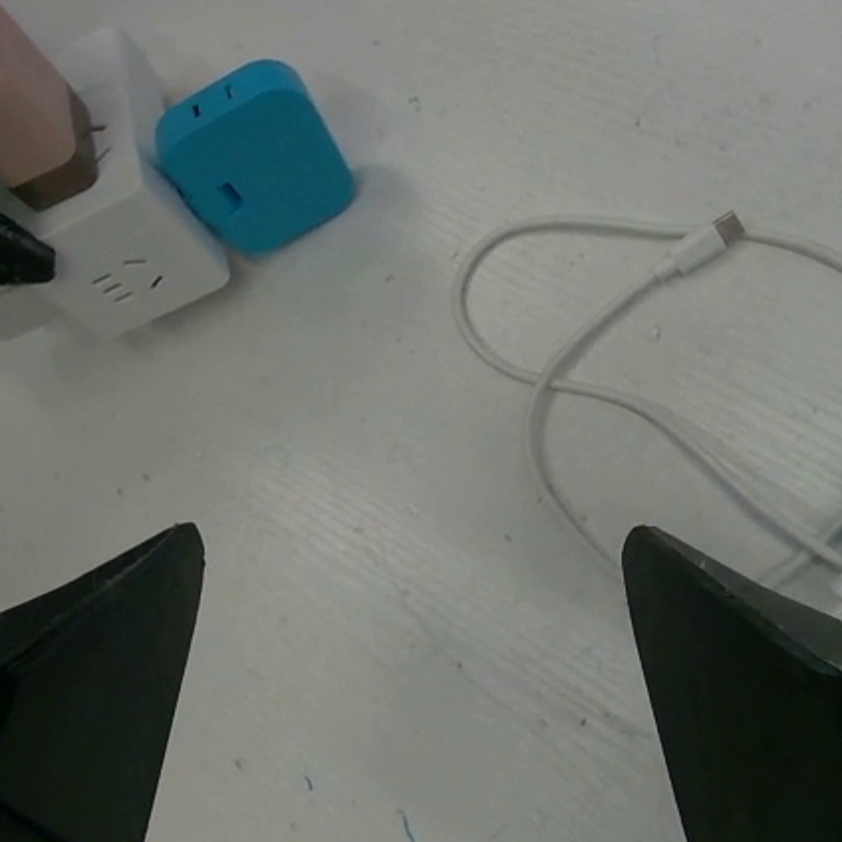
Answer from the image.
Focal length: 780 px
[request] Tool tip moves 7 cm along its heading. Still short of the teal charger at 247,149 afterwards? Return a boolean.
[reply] true
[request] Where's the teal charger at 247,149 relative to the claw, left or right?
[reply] Confirmed: left.
